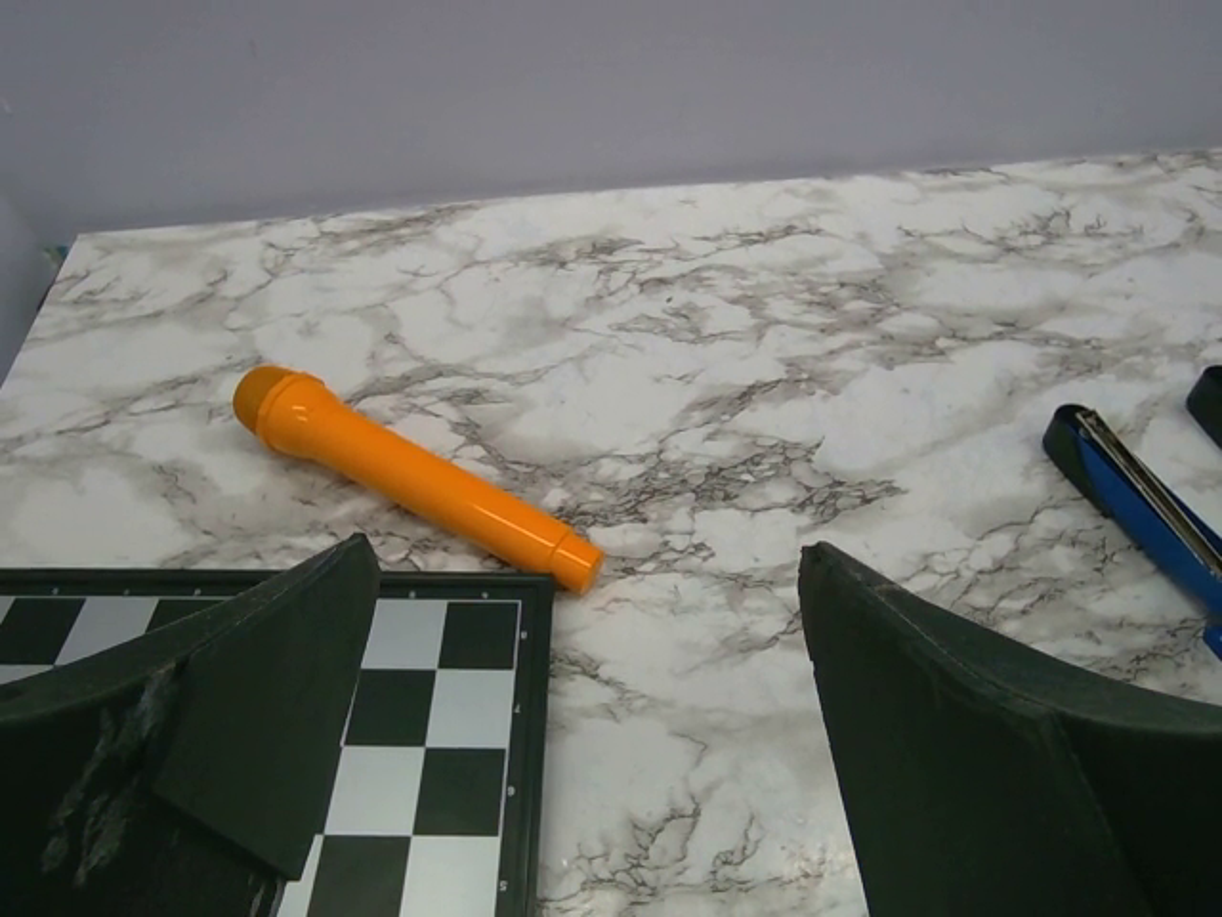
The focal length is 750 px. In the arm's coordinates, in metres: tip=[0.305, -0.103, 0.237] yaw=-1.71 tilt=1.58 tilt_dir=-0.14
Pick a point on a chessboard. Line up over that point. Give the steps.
Chessboard: pixel (430, 835)
Going straight down, the gripper lands at: (593, 846)
Offset right in the image ≈ -0.066 m
Offset up in the image ≈ -0.001 m
Image right, in the arm's axes = (cos(yaw), sin(yaw)) = (cos(-1.71), sin(-1.71)) = (-0.139, -0.990)
Image up, in the arm's axes = (-sin(yaw), cos(yaw)) = (0.990, -0.139)
Move = offset right · image right + offset up · image up = -0.066 · (-0.139, -0.990) + (-0.001) · (0.990, -0.139) = (0.008, 0.065) m
New position = tip + move = (0.305, -0.103) + (0.008, 0.065) = (0.313, -0.038) m
Length of the move = √(0.008² + 0.065²) = 0.065 m
Lined up before moving (within 0.02 m)? 0.065 ≥ 0.02, so no
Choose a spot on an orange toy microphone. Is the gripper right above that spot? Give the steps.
Orange toy microphone: pixel (287, 405)
Going straight down, the gripper lands at: (593, 846)
Offset right in the image ≈ -0.173 m
Offset up in the image ≈ 0.211 m
Image right, in the arm's axes = (cos(yaw), sin(yaw)) = (cos(-1.71), sin(-1.71)) = (-0.139, -0.990)
Image up, in the arm's axes = (-sin(yaw), cos(yaw)) = (0.990, -0.139)
Move = offset right · image right + offset up · image up = -0.173 · (-0.139, -0.990) + 0.211 · (0.990, -0.139) = (0.233, 0.142) m
New position = tip + move = (0.305, -0.103) + (0.233, 0.142) = (0.538, 0.039) m
Length of the move = √(0.233² + 0.142²) = 0.273 m
Lined up (within 0.02 m)? 0.273 ≥ 0.02, so no
